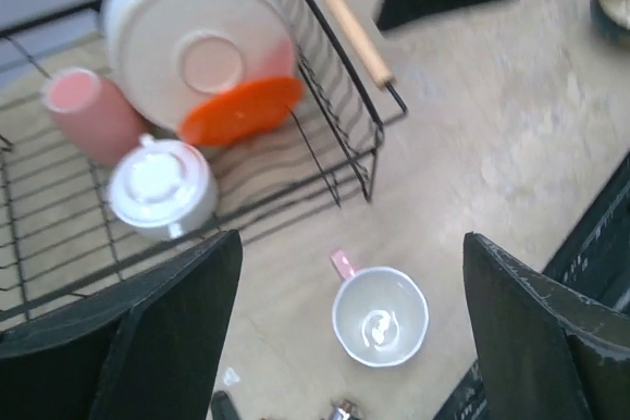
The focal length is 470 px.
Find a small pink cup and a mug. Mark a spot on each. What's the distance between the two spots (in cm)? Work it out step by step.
Small pink cup: pixel (97, 119), depth ≈ 50.6 cm
Mug: pixel (379, 306), depth ≈ 51.6 cm
Offset in the image plane ≈ 36.8 cm
Depth offset = 51.6 - 50.6 = 1.0 cm
Straight-line distance = sqrt(offset in the image plane^2 + depth offset^2) = sqrt(36.8^2 + 1.0^2) = 36.8 cm
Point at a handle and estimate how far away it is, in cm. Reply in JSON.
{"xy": [375, 66], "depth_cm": 41.5}
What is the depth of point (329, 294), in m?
0.52
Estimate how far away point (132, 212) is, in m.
0.49
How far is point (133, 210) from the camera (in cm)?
48.8
